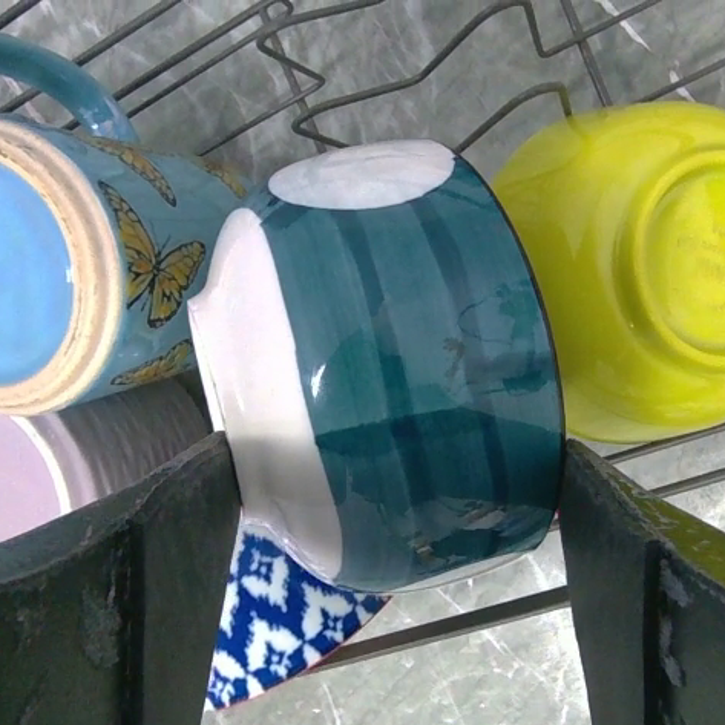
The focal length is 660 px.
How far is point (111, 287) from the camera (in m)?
0.180
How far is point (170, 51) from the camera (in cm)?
30.5
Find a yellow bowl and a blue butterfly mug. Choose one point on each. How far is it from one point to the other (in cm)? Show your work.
Yellow bowl: pixel (655, 195), depth ~ 17.0 cm
Blue butterfly mug: pixel (46, 226), depth ~ 17.6 cm
Gap in the image plane ~ 16.1 cm
Depth gap = 17.6 - 17.0 = 0.6 cm
Total distance = sqrt(gap in the image plane**2 + depth gap**2) = sqrt(16.1**2 + 0.6**2) = 16.1 cm
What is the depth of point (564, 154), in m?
0.187
